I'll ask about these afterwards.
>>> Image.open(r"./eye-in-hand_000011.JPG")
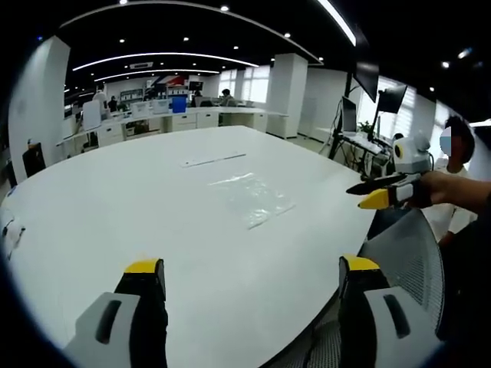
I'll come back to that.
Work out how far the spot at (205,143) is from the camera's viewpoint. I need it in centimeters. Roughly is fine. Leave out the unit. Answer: 83
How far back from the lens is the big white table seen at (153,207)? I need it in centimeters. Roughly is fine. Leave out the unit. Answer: 36
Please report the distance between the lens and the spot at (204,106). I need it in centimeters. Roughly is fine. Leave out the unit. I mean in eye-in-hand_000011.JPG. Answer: 351
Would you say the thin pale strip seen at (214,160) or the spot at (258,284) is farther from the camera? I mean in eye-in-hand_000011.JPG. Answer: thin pale strip seen at (214,160)
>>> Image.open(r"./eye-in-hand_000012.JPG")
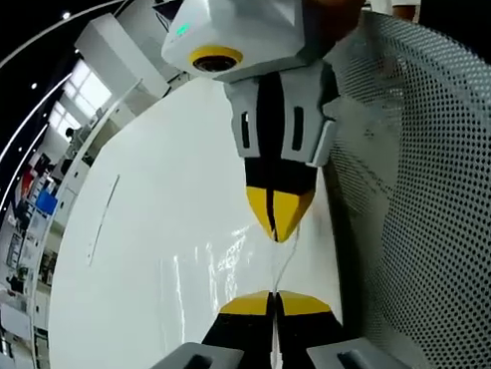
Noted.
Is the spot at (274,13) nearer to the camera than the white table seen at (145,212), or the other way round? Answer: spot at (274,13)
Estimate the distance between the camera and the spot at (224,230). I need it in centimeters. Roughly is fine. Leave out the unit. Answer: 26
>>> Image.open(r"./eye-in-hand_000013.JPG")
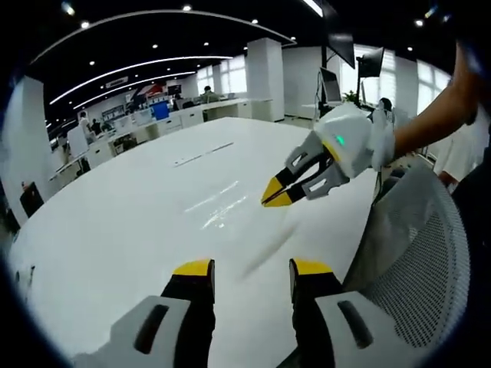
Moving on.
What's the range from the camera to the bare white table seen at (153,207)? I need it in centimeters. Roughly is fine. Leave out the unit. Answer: 36
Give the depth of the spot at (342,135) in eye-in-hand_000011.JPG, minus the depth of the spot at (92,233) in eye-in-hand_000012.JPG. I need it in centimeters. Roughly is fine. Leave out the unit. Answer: 34
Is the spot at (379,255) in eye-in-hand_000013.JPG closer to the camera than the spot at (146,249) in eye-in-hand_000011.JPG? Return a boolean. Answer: True
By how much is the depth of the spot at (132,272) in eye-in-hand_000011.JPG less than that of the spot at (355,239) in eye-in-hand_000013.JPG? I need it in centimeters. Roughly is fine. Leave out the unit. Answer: 18
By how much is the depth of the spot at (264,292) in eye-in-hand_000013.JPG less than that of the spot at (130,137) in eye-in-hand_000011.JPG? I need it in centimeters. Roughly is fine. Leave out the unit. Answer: 308
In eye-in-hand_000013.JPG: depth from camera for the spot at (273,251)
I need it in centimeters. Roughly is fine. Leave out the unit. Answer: 25
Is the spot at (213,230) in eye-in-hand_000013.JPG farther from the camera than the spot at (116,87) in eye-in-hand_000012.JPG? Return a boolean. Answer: False
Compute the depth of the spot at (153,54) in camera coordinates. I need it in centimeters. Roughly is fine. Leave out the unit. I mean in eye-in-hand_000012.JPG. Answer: 393
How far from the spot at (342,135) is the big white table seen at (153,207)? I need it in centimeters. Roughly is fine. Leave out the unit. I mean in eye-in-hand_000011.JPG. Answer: 101
